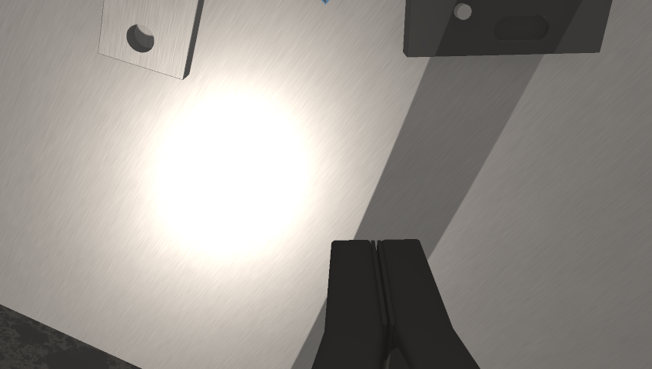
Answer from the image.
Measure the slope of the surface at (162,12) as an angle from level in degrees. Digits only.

0

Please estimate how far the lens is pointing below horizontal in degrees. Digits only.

63

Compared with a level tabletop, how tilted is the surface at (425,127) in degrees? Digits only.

0

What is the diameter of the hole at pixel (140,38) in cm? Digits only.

2

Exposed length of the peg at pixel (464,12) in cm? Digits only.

1

